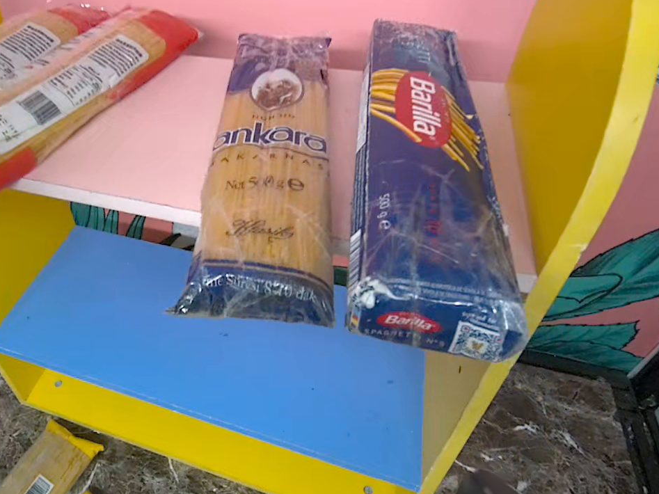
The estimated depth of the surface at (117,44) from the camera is 36 cm.
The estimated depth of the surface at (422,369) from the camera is 55 cm.
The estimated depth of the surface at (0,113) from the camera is 27 cm.
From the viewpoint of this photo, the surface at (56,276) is 56 cm away.
